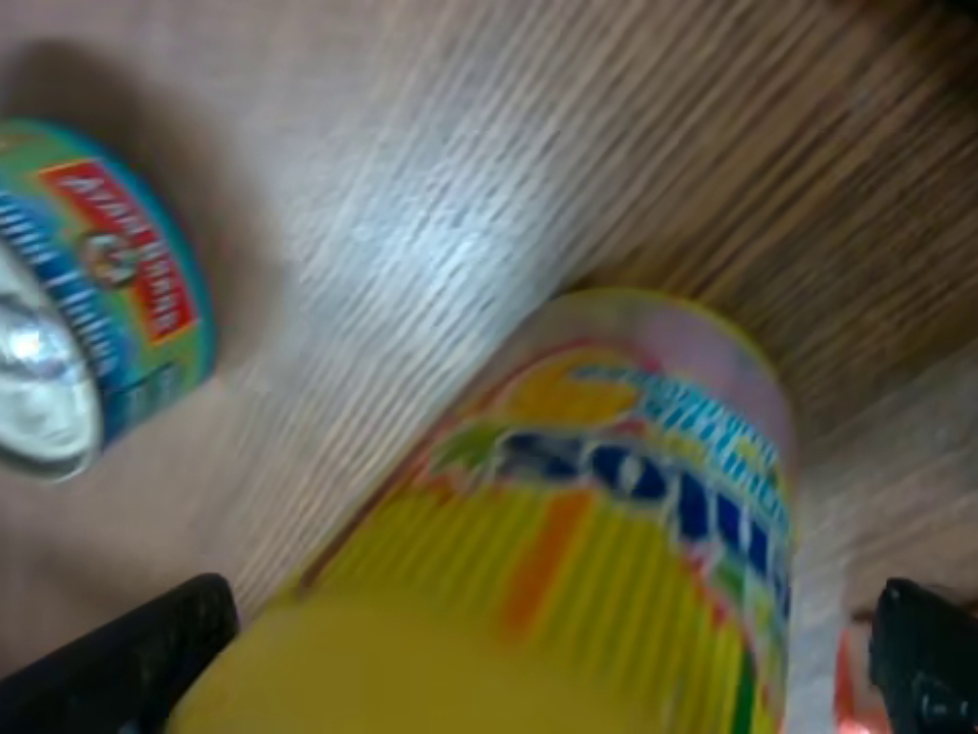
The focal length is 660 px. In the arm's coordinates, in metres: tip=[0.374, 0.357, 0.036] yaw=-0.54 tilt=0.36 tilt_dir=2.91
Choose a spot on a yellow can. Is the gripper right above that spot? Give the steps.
Yellow can: pixel (602, 551)
Going straight down, the gripper lands at: (630, 436)
Offset right in the picture ≈ 0.011 m (measured parallel to the ground, though from here the point appears left of the landing spot)
Offset up in the picture ≈ 0.031 m (measured parallel to the ground, though from here the point appears below the landing spot)
Picture right, in the arm's axes = (cos(yaw), sin(yaw)) = (cos(-0.54), sin(-0.54)) = (0.858, -0.514)
Picture up, in the arm's axes = (-sin(yaw), cos(yaw)) = (0.514, 0.858)
Move = offset right × picture right + offset up × picture up = 0.011 × (0.858, -0.514) + 0.031 × (0.514, 0.858) = (0.025, 0.021) m
Goal = tip + move = (0.374, 0.357) + (0.025, 0.021) = (0.399, 0.378) m
Distance to move = √(0.025² + 0.021²) = 0.033 m
Lined up (within 0.02 m)? 0.033 ≥ 0.02, so no
